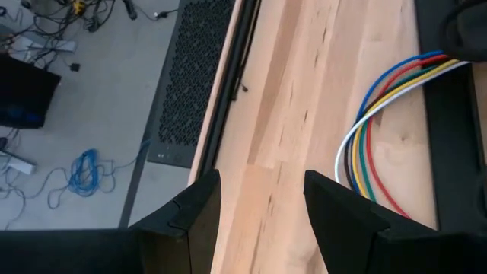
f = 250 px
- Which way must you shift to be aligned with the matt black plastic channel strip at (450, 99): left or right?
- right
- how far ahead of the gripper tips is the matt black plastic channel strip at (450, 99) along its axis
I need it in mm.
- 209 mm
